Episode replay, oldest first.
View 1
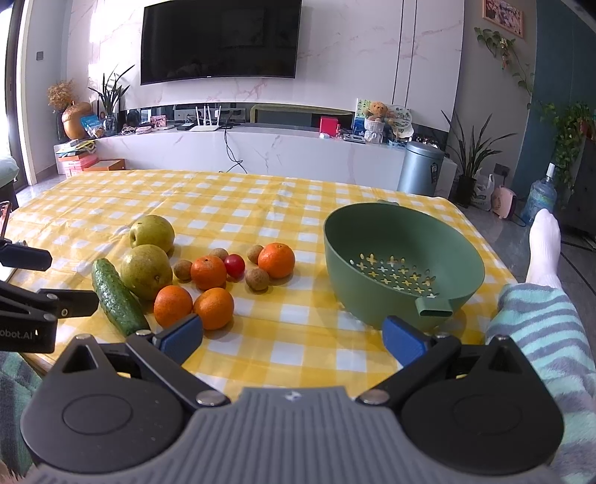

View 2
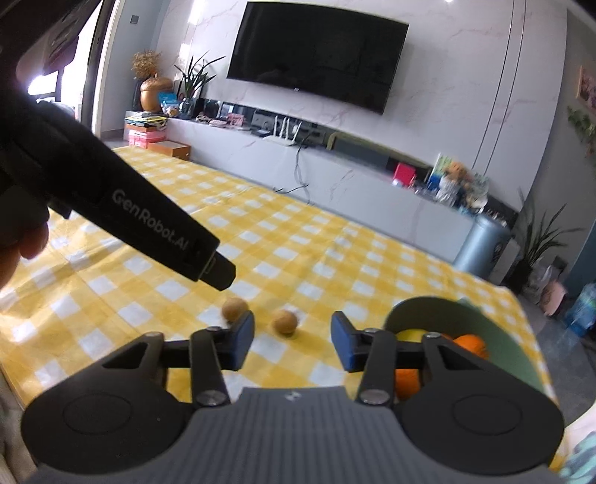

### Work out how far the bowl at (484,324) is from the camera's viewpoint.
Around 0.24 m

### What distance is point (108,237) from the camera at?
Around 0.32 m

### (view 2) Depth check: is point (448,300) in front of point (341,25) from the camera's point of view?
Yes

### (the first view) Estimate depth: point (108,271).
Around 0.28 m

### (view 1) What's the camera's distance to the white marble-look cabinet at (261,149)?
Around 1.73 m

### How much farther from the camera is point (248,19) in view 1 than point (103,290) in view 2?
1.11 m

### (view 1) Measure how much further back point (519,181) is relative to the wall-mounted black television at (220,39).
Around 0.36 m

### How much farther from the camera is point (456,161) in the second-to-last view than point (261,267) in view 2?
1.43 m

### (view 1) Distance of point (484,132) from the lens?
Around 1.67 m

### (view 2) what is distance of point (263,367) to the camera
Around 0.23 m

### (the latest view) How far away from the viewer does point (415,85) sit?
Around 1.45 m

